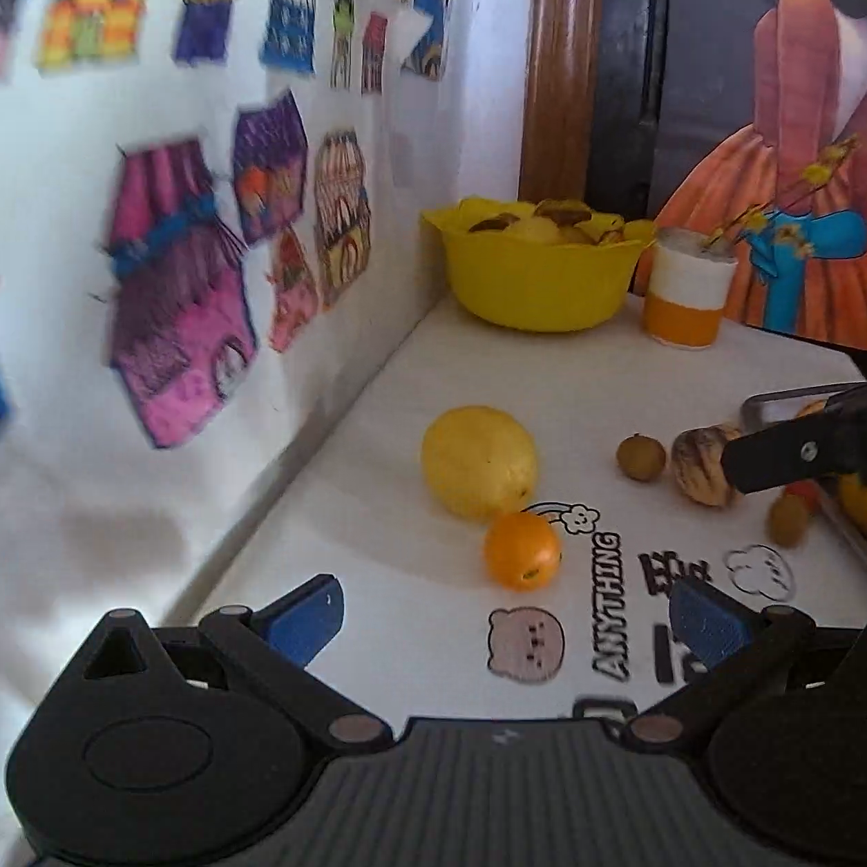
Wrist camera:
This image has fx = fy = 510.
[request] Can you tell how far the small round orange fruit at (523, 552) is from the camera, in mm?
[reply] 207 mm
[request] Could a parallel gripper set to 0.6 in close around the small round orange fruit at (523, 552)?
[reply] no
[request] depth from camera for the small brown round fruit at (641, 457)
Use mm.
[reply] 282 mm
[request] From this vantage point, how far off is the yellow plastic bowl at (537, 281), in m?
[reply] 0.391 m
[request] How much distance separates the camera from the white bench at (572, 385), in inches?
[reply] 14.9 in
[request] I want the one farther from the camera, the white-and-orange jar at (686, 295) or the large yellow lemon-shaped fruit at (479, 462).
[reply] the white-and-orange jar
